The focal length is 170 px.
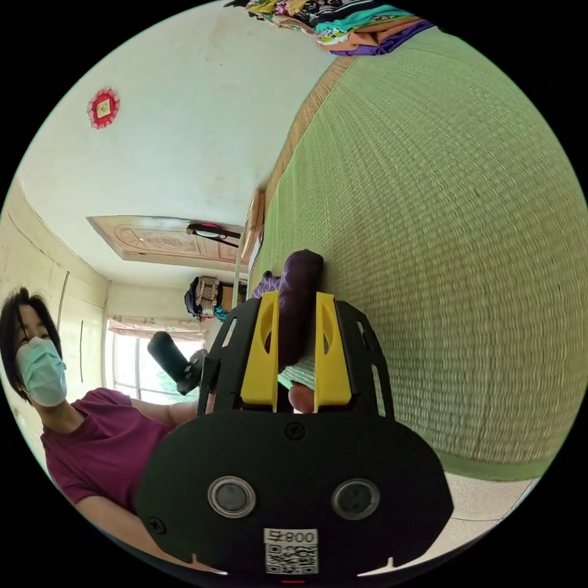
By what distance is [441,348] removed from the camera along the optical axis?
0.115 meters

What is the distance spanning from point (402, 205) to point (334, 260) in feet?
0.484

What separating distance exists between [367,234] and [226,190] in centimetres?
135.5

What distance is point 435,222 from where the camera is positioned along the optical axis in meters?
0.128

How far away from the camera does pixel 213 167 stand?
0.906 m

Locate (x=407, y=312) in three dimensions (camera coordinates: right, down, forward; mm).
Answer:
(113, 13, 157)

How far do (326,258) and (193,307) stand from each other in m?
2.893

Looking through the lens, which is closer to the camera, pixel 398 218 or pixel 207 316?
pixel 398 218

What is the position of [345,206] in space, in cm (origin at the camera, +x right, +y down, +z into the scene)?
(8.3, -16.2, 27.1)

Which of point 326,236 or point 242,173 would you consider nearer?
point 326,236

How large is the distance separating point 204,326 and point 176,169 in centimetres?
318.9

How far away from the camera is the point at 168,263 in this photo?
2.332 m

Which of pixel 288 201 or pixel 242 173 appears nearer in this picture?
pixel 288 201

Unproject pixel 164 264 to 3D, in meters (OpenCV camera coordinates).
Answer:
(-2.210, -0.570, 2.340)

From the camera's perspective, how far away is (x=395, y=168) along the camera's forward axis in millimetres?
169

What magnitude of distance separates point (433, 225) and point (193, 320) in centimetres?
402.5

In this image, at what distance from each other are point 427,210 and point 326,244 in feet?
0.673

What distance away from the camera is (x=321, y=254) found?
33.6cm

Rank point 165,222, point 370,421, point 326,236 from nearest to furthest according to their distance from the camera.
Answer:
point 370,421 < point 326,236 < point 165,222

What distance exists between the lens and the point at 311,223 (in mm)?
394

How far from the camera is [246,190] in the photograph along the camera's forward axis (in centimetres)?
114.9

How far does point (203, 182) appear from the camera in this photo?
1.020 metres

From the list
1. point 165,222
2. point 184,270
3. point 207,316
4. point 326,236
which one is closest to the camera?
point 326,236
